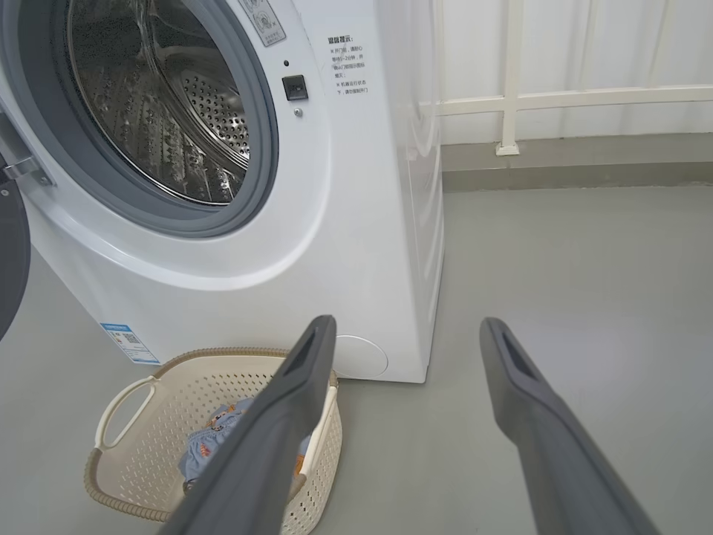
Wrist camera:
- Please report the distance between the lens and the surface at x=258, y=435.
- 67 mm or so.
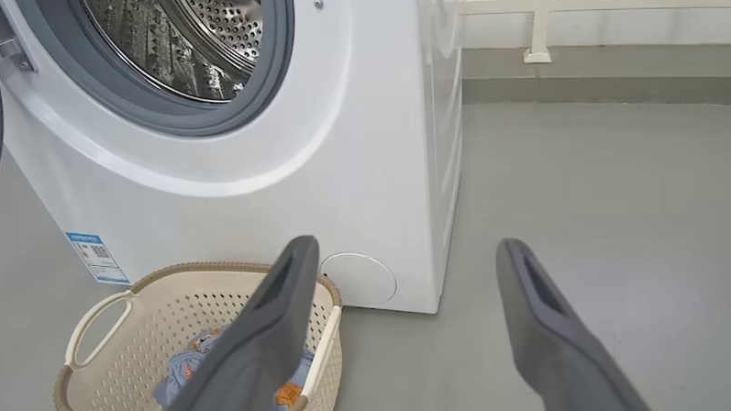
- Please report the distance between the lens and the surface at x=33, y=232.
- 955 mm or so.
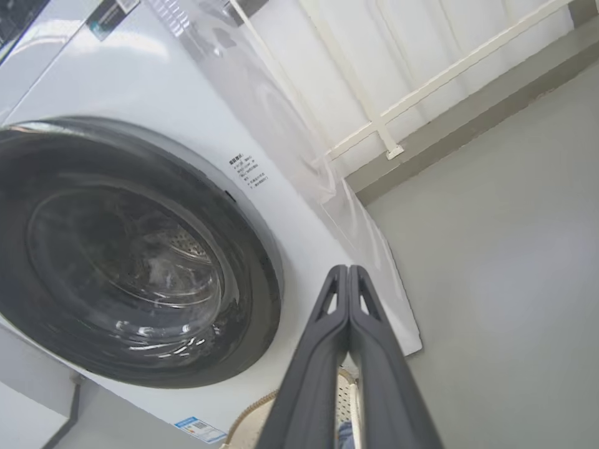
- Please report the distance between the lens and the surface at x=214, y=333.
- 511 mm or so.
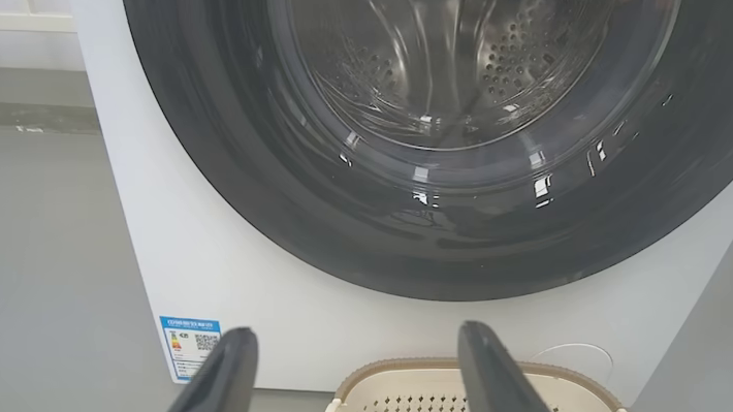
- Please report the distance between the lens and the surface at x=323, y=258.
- 448 mm or so.
